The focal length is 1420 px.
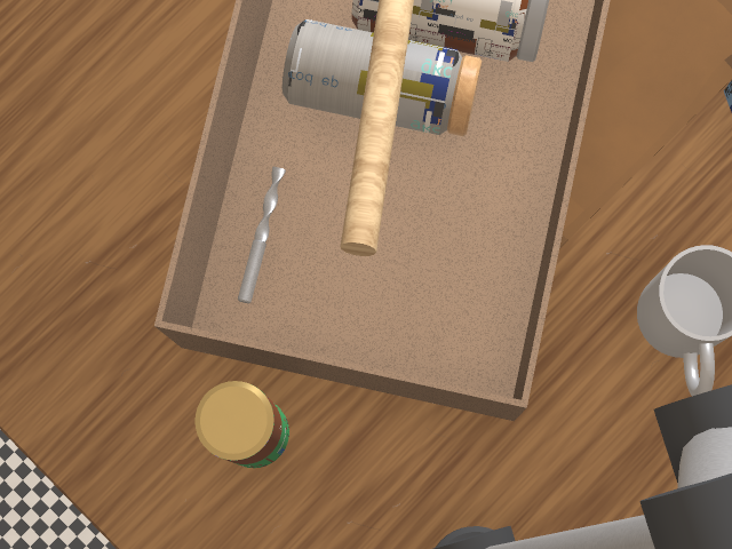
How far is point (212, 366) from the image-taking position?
1.093 metres

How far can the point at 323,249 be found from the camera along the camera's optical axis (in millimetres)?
1102

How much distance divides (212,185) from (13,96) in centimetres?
20.2

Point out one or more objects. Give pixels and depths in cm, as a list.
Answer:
- can (241, 424): 95.0 cm
- jar (342, 71): 105.9 cm

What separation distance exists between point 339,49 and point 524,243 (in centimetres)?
20.5

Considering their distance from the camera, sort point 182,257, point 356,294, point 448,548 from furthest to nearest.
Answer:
point 356,294 → point 182,257 → point 448,548

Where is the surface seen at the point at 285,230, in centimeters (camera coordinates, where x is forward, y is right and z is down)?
(110.5, -6.3, -3.4)

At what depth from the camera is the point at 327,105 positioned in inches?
42.48

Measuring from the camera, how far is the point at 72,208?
111.8 cm

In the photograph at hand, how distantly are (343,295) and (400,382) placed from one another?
0.444 ft

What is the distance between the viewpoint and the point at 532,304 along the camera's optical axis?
1.086 metres

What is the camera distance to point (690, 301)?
3.565 ft

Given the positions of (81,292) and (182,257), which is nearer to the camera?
(182,257)

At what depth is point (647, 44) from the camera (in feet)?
3.695

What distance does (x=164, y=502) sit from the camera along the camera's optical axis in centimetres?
107.6

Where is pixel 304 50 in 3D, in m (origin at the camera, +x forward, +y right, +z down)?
(1.062, -0.046, -0.167)

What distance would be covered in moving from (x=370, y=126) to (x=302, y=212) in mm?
144
